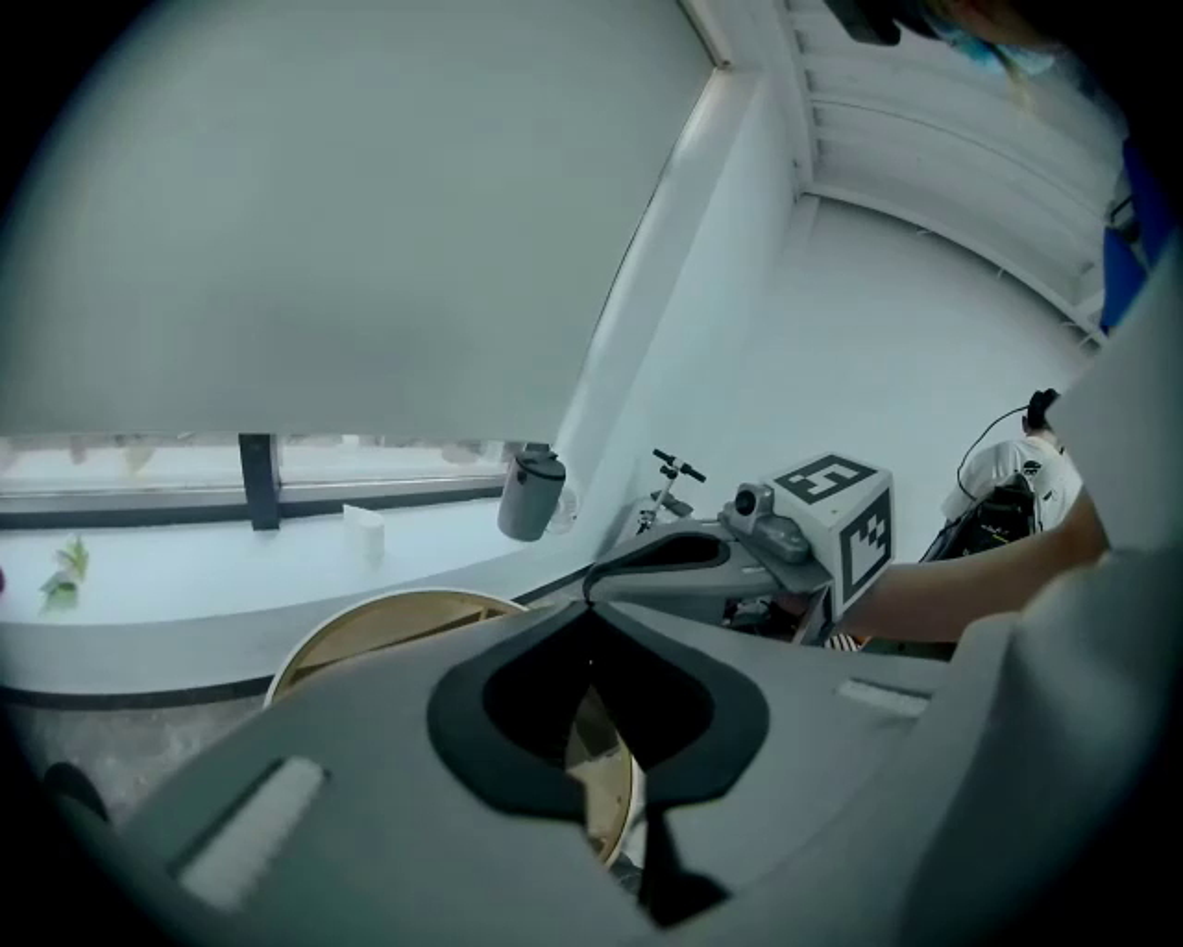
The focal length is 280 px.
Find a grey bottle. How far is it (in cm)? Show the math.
Position in the image: (529, 491)
Edges: (505, 487), (557, 500)
Size in pixels = sqrt((557 - 505)^2 + (500 - 487)^2) = 54 px
Real size: about 18.1 cm
Depth = focal length * real size / size in pixels = 280 * 18.1 / 54 = 93.9 cm
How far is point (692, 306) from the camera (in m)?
0.937
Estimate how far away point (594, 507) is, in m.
1.153
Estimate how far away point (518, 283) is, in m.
0.678
